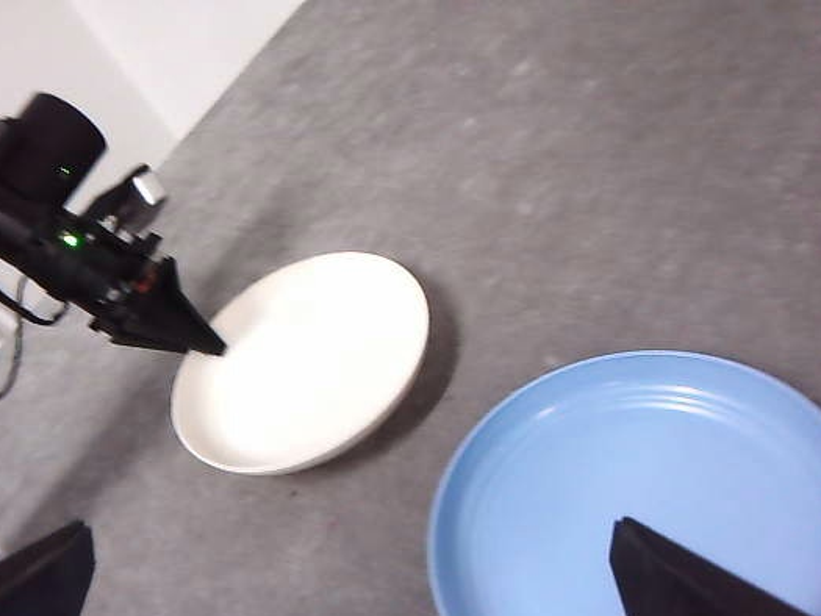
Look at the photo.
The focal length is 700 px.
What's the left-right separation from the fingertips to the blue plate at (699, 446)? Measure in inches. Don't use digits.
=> right seven inches
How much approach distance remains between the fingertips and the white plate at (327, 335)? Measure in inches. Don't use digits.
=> fifteen inches
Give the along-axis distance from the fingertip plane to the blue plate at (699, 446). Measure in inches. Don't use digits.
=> eight inches
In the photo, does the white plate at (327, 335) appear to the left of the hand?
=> yes
